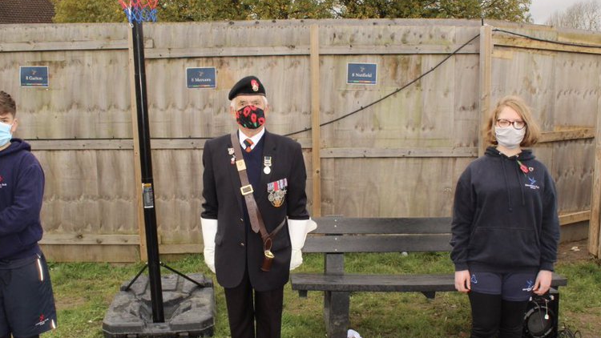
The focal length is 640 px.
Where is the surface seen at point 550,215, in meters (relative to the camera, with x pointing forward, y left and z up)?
(4.10, -1.56, -0.30)

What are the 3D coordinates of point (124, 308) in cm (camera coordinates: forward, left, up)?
(561, 157, -125)

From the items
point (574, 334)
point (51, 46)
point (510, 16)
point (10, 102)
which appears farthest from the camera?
point (510, 16)

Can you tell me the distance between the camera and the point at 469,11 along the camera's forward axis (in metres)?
25.4

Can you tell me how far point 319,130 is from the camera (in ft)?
25.6

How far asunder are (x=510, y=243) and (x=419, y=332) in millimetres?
1941

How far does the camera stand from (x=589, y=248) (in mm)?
8107

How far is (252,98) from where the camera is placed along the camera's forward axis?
4083 millimetres

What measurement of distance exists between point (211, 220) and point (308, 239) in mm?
1703

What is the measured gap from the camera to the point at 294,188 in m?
4.20

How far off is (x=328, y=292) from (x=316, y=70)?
3111mm

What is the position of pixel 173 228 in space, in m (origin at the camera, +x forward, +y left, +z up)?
(7.88, 1.58, -0.74)

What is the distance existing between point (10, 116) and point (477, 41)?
5658mm

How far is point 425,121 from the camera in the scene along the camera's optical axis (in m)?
7.97

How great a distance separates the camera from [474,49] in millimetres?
7886

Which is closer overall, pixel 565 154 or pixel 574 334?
pixel 574 334

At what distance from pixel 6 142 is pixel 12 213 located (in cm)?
47

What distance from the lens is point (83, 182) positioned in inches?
305

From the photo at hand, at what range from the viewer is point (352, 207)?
7971 mm

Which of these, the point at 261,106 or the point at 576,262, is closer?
the point at 261,106

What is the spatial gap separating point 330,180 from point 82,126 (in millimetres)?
3086

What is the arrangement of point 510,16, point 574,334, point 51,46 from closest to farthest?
point 574,334 → point 51,46 → point 510,16
